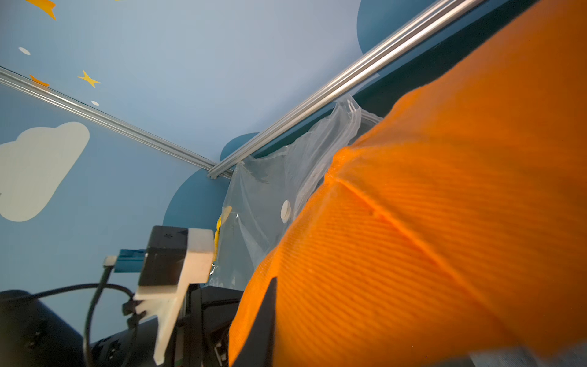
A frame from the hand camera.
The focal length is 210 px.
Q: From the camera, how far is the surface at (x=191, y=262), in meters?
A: 0.155 m.
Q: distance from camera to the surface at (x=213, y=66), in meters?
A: 0.504 m.
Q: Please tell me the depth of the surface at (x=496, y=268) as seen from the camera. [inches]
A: 1.9 in.
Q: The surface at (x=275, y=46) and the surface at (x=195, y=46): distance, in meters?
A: 0.180 m.
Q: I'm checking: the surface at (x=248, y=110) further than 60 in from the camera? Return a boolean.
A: False
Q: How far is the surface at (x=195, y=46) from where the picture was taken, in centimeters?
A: 46.2 cm.
